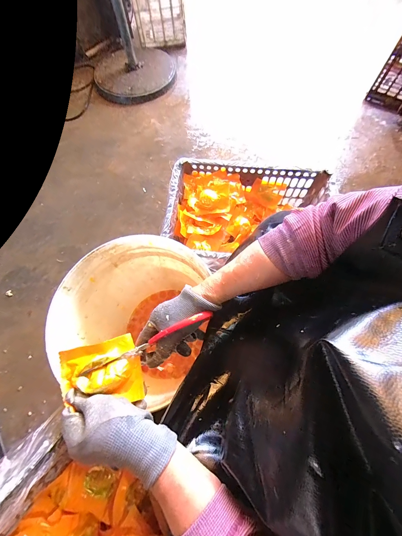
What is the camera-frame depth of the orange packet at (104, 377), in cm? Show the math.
Opposite edges: (60, 369), (141, 369)
Actual size across the view: about 10.8 cm
Apparent size = 141 - 60 = 81 px
Focal length: about 230 px
Distance from the camera = focal length * actual size / apparent size = 230 * 10.8 / 81 = 30.7 cm
